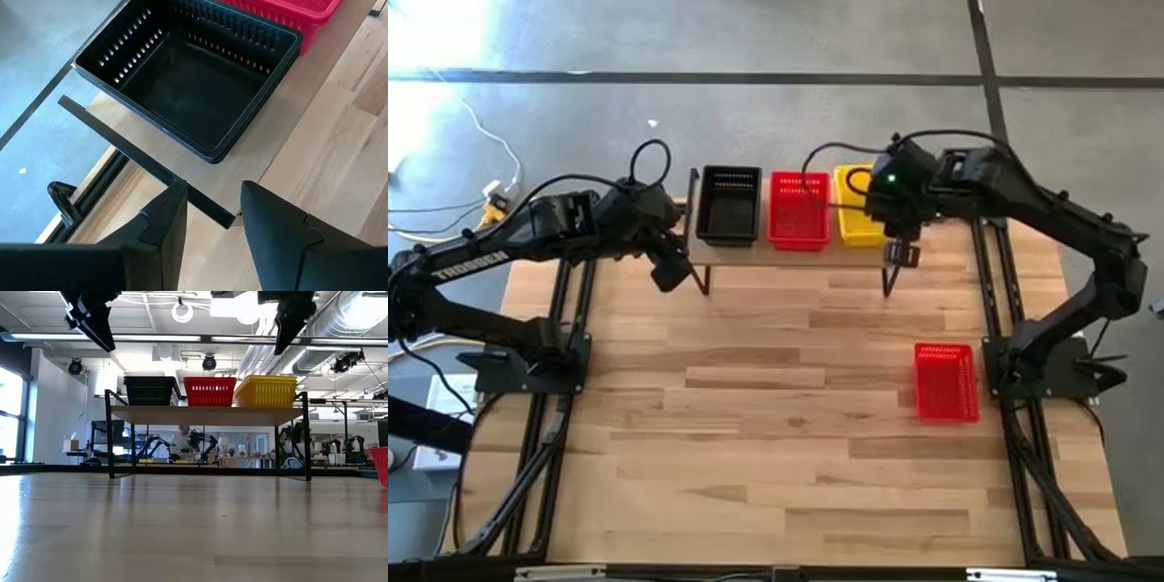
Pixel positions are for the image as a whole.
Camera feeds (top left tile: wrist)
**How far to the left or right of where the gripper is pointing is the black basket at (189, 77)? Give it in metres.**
left by 0.016 m

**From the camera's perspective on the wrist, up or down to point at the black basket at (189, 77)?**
up

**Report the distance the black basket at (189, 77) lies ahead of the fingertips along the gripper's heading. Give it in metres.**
0.175 m

